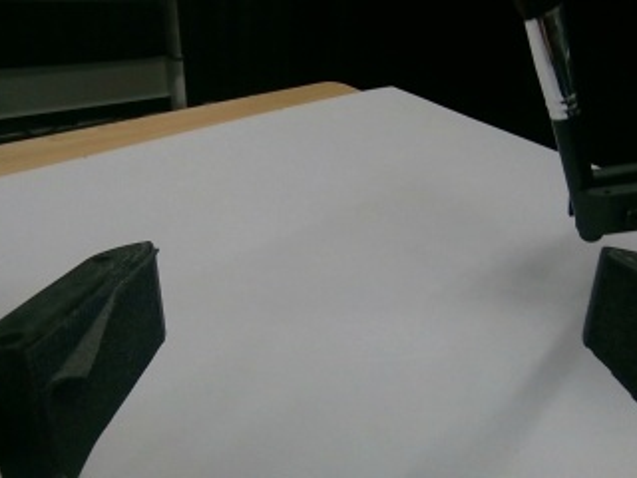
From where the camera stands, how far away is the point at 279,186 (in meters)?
0.340

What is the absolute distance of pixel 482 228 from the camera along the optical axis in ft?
1.050

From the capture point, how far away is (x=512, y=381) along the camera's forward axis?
20.9 cm

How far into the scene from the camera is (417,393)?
199 mm

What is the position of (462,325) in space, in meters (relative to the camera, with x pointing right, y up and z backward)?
(0.080, -0.048, -0.237)

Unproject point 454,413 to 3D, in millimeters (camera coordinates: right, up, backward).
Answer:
(61, -78, -192)

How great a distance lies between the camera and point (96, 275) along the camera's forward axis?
0.233ft

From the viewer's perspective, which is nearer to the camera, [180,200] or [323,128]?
[180,200]

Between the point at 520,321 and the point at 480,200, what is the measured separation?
5.47 inches

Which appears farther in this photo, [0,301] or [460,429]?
[0,301]

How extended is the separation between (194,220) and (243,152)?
10.9cm

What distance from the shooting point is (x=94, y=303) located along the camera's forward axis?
0.067m

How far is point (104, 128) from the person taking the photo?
0.430 metres

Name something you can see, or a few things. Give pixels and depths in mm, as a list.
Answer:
- held brush (560, 80): 180 mm

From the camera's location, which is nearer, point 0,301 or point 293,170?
point 0,301

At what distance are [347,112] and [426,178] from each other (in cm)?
15.3

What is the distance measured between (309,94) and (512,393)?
0.472m

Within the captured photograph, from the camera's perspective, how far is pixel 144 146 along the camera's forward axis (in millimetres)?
367
